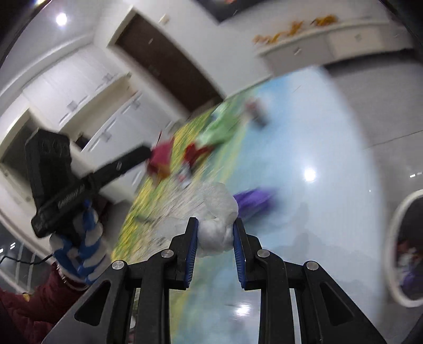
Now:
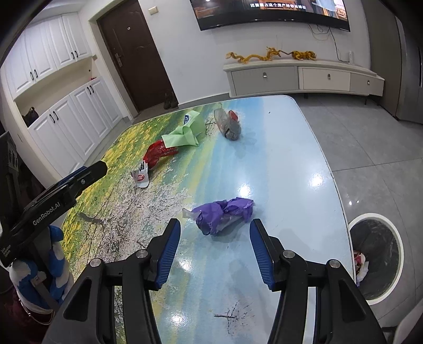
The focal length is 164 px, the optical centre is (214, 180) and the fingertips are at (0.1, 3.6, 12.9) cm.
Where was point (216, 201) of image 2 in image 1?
[234, 195]
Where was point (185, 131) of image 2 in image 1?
[219, 125]
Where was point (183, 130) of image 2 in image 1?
[217, 125]
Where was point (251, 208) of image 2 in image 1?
[273, 199]
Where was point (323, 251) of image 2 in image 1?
[351, 244]
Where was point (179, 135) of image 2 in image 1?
[213, 130]
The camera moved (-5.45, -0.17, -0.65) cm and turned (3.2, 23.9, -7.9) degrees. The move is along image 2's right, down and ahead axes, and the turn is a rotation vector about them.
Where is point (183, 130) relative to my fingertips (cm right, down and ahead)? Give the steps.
Match in image 1: (217, 125)
Lens distortion: small
Without the rotation = (217, 125) rotated by (-3.2, -23.9, 7.9) degrees = (153, 128)
Parallax in x = 153 − 183 = -30 px
Pixels from centre = 153 − 214 = -61 px
Depth = (focal length × move right − pixels from centre × move ahead) ÷ parallax = (164 × (-5.45) − (-61) × (-0.65)) ÷ (-30) = (-893.8 − 39.65) ÷ (-30) = -933.45 ÷ (-30) = 31.1 cm
Right of the camera ≈ -6.3 cm
Down from the camera ≈ -9.9 cm
Offset = (right, down, depth) − fingertips = (-6.3, -9.9, 31.1) − (0.1, 3.6, 12.9) = (-6.4, -13.5, 18.2) cm
Between the fingers? no
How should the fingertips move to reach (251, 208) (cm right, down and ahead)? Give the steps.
Match in image 1: (273, 199)
Lens distortion: small
Without the rotation = (273, 199) rotated by (-3.2, -23.9, 7.9) degrees = (199, 210)
Parallax in x = 199 − 251 = -52 px
Pixels from centre = 199 − 214 = -15 px
Depth = (focal length × move right − pixels from centre × move ahead) ÷ parallax = (164 × (-5.45) − (-15) × (-0.65)) ÷ (-52) = (-893.8 − 9.75) ÷ (-52) = -903.55 ÷ (-52) = 17.4 cm
Right of the camera = (x − centre x) × depth ÷ focal length = (251 − 214) × 17.4 ÷ 164 = 3.9 cm
Down from the camera = (y − centre y) × depth ÷ focal length = (208 − 180) × 17.4 ÷ 164 = 3.0 cm
Offset = (right, down, depth) − fingertips = (3.9, 3.0, 17.4) − (0.1, 3.6, 12.9) = (3.8, -0.6, 4.5) cm
Between the fingers? no
